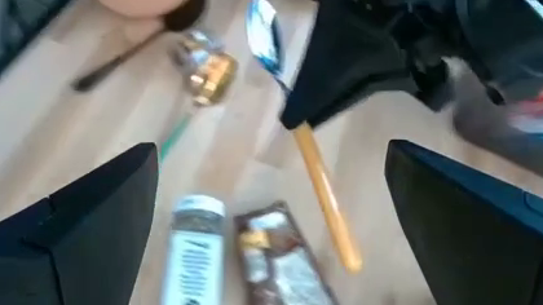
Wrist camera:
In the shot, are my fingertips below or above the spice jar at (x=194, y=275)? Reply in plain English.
The fingertips appear above the spice jar at (x=194, y=275) in the shot.
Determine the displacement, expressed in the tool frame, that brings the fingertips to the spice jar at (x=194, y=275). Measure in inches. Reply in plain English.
The TCP reaches the spice jar at (x=194, y=275) after a tool-frame translation of 1.9in to the left, 7.6in down and 6.3in forward.
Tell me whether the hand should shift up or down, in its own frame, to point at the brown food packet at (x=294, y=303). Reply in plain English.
Go down.
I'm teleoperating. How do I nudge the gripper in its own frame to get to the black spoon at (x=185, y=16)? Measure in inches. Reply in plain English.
It's 3.3in to the left, 1.6in down and 17.2in forward.
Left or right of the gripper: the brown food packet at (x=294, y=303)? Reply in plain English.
Easy: right.
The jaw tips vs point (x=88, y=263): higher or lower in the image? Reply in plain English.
In the image, the jaw tips appear higher than point (x=88, y=263).
